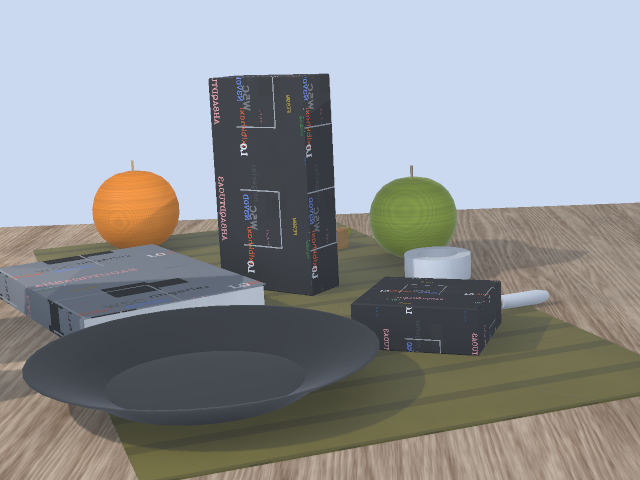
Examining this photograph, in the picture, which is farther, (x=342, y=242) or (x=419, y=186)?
(x=342, y=242)

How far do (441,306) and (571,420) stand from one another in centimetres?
13.3

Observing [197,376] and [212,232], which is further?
[212,232]

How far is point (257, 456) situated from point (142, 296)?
25.9 cm

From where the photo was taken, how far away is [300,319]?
682mm

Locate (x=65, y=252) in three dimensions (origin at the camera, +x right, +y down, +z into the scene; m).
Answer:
(-0.246, 0.012, 1.030)

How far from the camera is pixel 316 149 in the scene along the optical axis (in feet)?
2.636

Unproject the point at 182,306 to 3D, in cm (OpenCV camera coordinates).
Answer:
(-9.4, 4.6, 73.2)

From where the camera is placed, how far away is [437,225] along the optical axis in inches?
35.28

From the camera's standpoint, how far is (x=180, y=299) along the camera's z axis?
2.395 ft

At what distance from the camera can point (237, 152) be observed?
2.722 feet

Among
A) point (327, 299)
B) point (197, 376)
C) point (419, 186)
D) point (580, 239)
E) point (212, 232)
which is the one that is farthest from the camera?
point (212, 232)

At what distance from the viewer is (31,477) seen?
50.2 cm

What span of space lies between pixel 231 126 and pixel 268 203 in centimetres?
6.7

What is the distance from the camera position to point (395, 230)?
89.7 centimetres

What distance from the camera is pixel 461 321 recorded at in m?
0.647

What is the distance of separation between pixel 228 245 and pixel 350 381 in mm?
267
